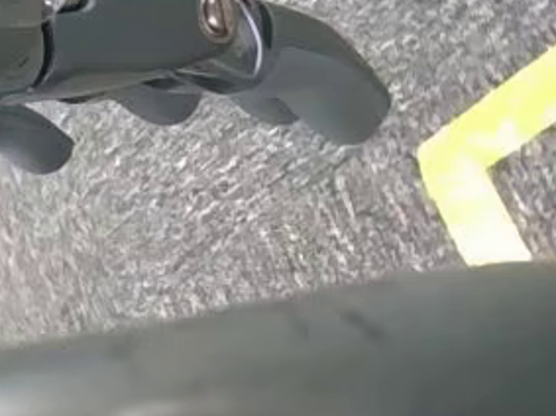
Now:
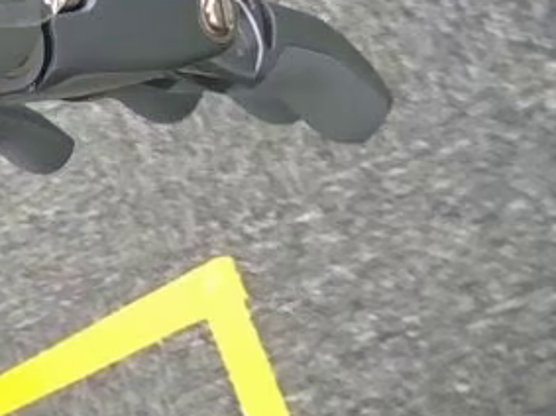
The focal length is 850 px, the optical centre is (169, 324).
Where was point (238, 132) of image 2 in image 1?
hidden
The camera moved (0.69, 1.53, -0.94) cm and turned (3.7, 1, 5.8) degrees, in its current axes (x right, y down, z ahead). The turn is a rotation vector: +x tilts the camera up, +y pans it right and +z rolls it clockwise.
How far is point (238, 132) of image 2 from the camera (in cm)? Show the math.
Match in image 1: hidden, so can't triangulate
Estimated depth: about 78.3 cm
